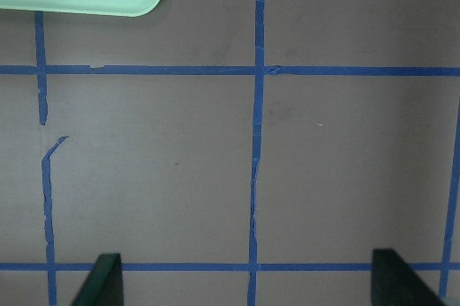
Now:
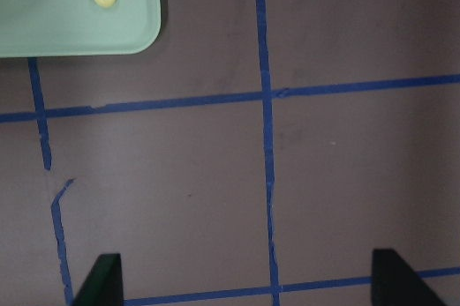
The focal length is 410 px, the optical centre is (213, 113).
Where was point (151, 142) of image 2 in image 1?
[144, 106]
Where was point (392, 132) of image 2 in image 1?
[379, 119]
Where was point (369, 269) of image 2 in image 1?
[348, 255]
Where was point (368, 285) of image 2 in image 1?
[346, 271]
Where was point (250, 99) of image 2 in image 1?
[243, 73]
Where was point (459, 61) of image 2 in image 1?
[449, 55]
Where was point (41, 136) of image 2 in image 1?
[39, 91]
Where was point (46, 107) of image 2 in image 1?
[47, 62]
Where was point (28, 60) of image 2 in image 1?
[35, 14]
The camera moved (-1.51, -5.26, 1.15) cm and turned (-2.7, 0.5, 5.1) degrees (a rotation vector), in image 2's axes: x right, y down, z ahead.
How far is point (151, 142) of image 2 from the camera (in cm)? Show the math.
Match in image 1: (144, 106)
Lens distortion: small
Corrected for the turn = (144, 106) rotated by (2.7, -0.5, -5.1) degrees = (139, 93)
Disparity in y = 93 - 142 = -49 px
Pixels from centre = 93 - 113 = -20 px
Depth = (focal length * move down - pixels from centre * move ahead) / disparity = (410 * (-5.26) - (-20) * 1.15) / (-49) = (-2156.6 - (-23)) / (-49) = -2133.6 / (-49) = 43.5 cm
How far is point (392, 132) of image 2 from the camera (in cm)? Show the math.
Match in image 1: (379, 119)
Lens distortion: small
Corrected for the turn = (379, 119) rotated by (2.7, -0.5, -5.1) degrees = (374, 85)
Disparity in y = 85 - 132 = -47 px
Pixels from centre = 85 - 113 = -28 px
Depth = (focal length * move down - pixels from centre * move ahead) / disparity = (410 * (-5.26) - (-28) * 1.15) / (-47) = (-2156.6 - (-32.2)) / (-47) = -2124.4 / (-47) = 45.2 cm
